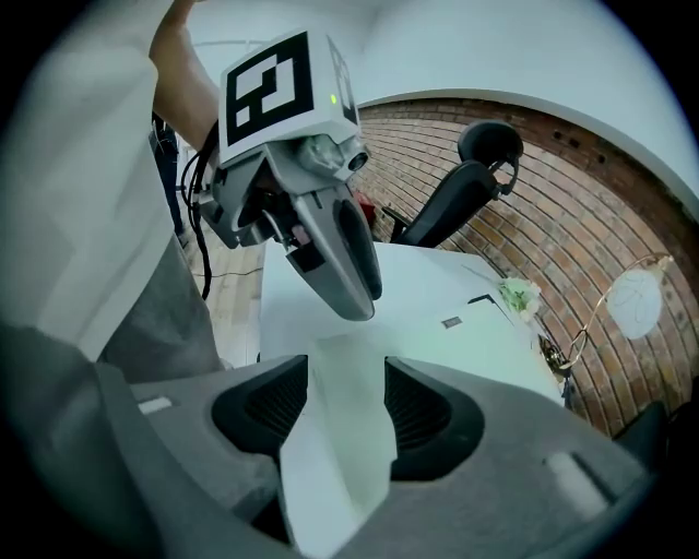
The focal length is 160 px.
Operator: Quick one: depth of the surface at (224, 146) (inches)?
Robot: 2.9
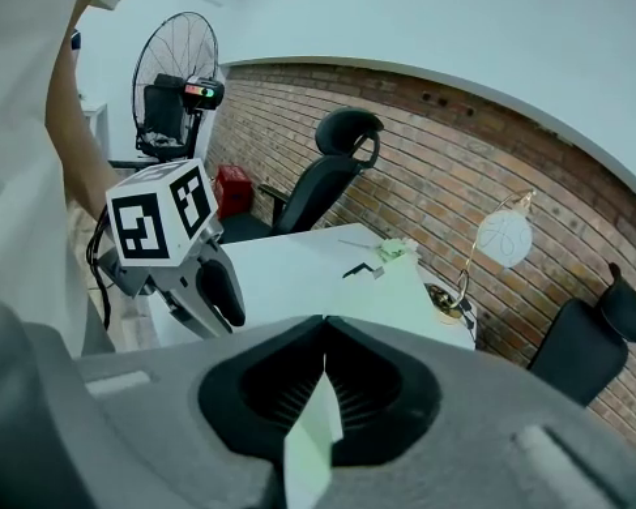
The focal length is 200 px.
Operator: Quick one: depth of the surface at (508, 221) (inches)?
Robot: 12.2
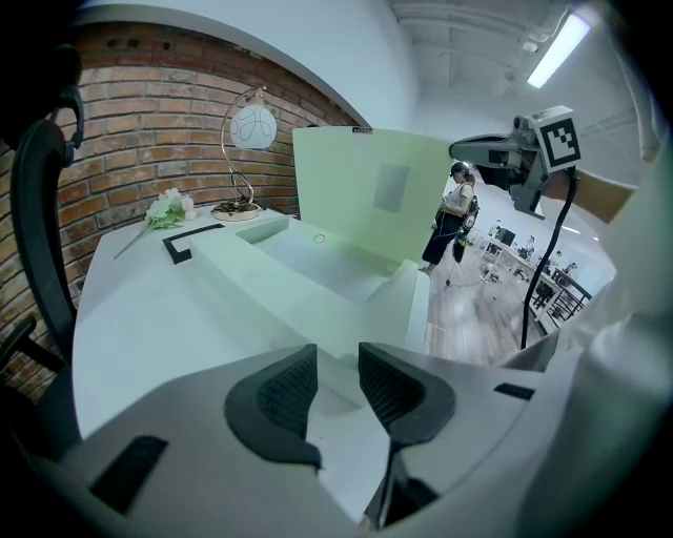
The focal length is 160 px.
Operator: Quick one: depth of the surface at (447, 324) (inches)?
Robot: 50.1
